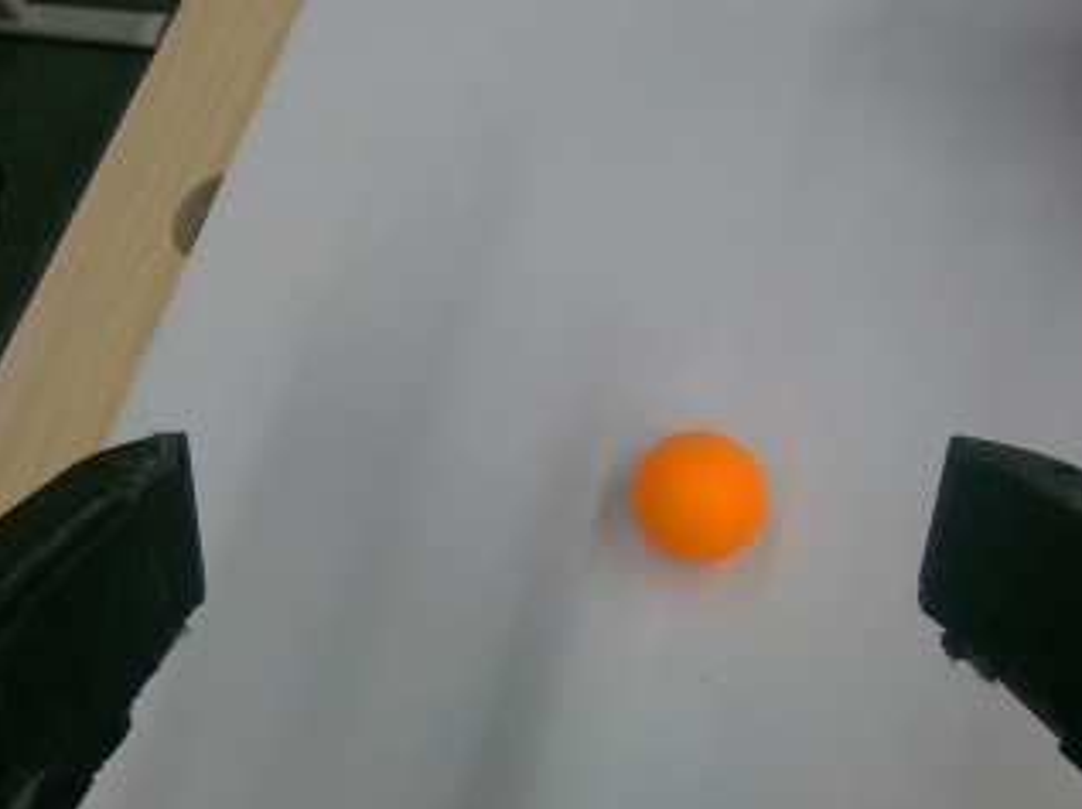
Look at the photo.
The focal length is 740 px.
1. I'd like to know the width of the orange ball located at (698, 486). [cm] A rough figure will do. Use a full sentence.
The width of the orange ball located at (698, 486) is 4 cm.
